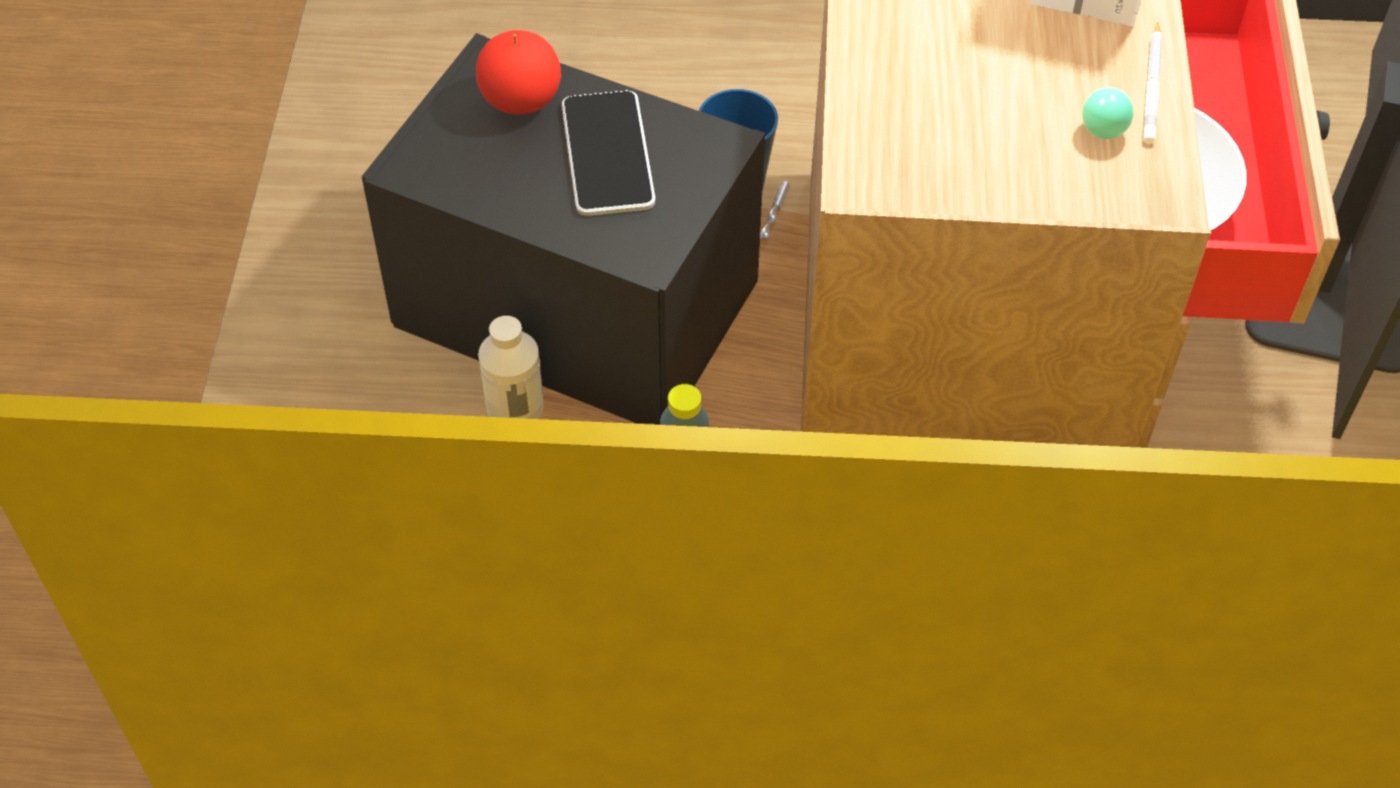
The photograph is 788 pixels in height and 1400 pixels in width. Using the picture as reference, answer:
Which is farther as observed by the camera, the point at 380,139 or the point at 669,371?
the point at 380,139

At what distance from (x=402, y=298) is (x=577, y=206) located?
0.827ft

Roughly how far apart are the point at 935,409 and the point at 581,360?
344 millimetres

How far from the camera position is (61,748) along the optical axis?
2660 mm

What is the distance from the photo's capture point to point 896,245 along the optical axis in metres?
1.556

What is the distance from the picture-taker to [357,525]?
1399mm

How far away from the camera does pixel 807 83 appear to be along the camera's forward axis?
84.05 inches

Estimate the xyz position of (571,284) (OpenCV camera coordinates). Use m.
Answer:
(-0.118, -0.101, 1.719)

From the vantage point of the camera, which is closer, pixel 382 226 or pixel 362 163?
pixel 382 226

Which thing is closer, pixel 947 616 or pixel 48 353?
pixel 947 616

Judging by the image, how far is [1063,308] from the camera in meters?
1.607

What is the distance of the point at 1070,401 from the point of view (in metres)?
1.713

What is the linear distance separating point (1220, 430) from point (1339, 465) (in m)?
0.563

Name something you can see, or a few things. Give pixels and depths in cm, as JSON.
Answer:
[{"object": "bottle", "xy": [511, 371], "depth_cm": 177.4}]

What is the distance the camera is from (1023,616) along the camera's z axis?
1.454 m

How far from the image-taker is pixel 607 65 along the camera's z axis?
2150 mm

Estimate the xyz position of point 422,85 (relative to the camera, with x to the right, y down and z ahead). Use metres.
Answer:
(-0.316, -0.351, 2.129)

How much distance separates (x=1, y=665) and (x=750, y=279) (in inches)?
56.71
